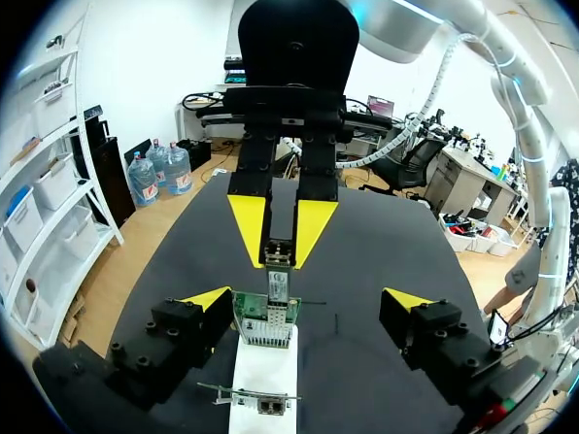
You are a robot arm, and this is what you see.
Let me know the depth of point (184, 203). ~1681 mm
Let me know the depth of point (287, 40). ~100 mm
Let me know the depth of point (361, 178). ~2418 mm
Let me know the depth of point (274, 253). ~118 mm
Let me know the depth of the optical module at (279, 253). ~118 mm
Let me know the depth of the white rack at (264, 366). ~208 mm
